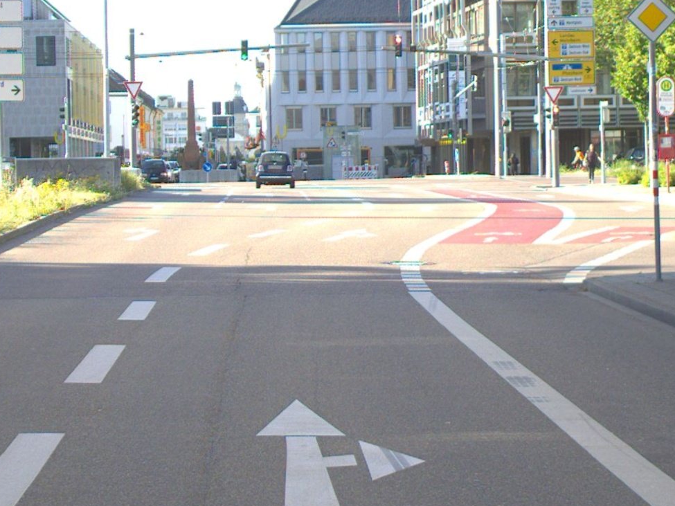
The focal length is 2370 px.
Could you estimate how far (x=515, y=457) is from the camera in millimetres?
12254

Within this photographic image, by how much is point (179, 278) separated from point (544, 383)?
12572 millimetres

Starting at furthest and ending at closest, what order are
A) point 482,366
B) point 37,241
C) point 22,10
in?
point 22,10, point 37,241, point 482,366

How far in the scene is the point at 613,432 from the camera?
13.4 m

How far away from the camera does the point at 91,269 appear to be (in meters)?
29.9

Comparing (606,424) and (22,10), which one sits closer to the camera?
(606,424)

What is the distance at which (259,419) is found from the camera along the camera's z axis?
45.7 ft

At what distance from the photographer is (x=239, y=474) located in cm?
1150

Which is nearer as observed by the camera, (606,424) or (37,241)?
(606,424)

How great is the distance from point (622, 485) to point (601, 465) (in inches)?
26.0

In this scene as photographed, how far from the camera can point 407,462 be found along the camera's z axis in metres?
12.0

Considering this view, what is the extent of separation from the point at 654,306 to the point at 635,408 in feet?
30.7

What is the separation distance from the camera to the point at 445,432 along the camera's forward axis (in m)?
13.3

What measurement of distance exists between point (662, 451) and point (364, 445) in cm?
158

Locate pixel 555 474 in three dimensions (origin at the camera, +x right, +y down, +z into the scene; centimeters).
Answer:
(106, 107, 1157)

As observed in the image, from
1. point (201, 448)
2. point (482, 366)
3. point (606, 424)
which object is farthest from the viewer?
point (482, 366)

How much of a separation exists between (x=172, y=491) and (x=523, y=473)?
6.18 ft

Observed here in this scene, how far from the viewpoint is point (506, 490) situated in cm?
1110

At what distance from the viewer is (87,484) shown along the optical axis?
36.4ft

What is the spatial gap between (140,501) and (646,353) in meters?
8.82

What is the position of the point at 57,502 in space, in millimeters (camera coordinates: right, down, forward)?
(-1224, 1085, 10376)

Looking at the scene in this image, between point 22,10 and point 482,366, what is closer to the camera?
point 482,366

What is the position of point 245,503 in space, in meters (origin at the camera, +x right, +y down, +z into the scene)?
(-0.41, 1.11, 10.64)
